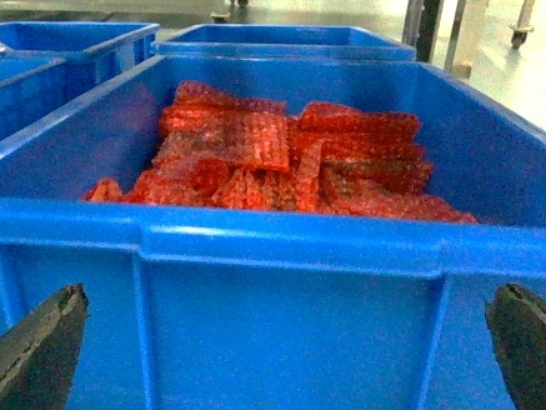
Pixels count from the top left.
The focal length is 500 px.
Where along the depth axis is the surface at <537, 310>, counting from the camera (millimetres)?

94 mm.

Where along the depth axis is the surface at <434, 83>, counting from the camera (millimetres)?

565 mm.

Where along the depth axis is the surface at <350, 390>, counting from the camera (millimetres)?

252 mm.

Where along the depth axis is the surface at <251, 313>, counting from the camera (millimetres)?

231 mm.

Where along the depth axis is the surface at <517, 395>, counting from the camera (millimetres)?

97 mm.

